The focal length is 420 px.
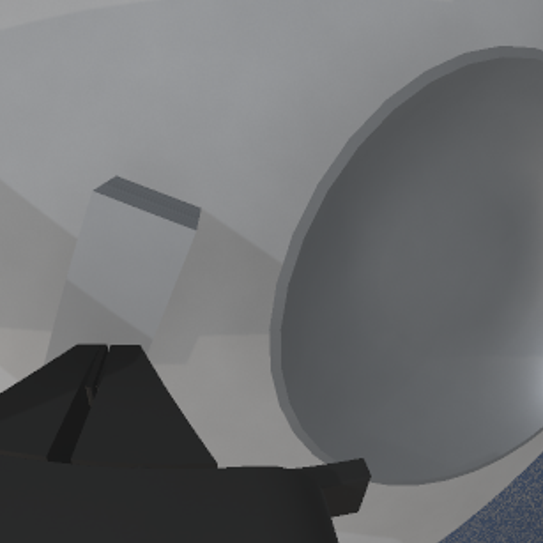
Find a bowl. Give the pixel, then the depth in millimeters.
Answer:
[460,267], 153 millimeters

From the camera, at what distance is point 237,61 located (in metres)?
0.120

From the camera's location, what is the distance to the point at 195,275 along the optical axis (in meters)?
0.145

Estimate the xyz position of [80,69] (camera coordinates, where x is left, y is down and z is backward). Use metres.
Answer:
(0.061, -0.065, -0.114)

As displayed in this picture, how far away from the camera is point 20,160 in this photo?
0.401 ft

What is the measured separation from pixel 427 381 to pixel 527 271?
0.202ft

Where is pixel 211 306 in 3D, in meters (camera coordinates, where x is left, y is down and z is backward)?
(0.021, 0.013, -0.150)

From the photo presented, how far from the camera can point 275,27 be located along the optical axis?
117mm

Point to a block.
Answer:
(122, 267)

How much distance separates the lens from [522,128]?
12.4cm

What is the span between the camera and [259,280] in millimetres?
148

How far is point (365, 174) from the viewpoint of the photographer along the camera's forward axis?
0.389ft

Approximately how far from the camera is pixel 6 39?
105 millimetres

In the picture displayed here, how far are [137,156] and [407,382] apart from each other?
0.134 metres
